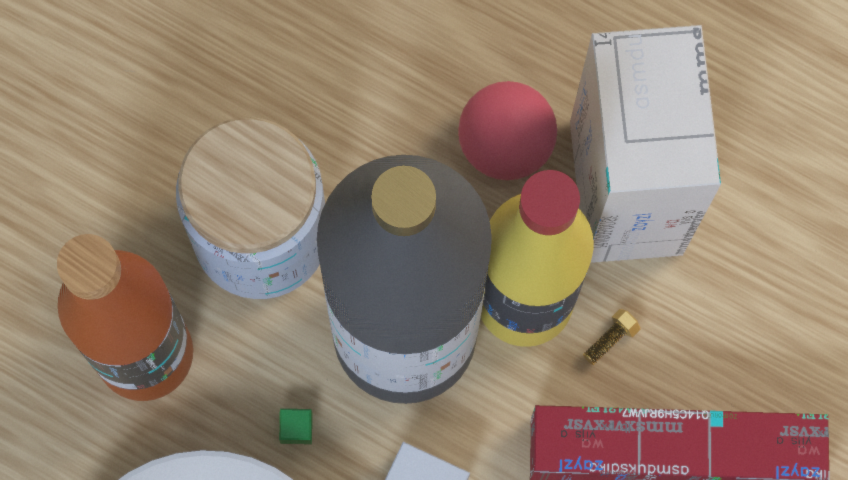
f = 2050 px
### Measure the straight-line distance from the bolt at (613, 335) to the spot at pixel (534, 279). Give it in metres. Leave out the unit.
0.15

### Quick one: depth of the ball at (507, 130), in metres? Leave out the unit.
1.23

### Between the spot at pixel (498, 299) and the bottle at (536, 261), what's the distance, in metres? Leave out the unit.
0.08

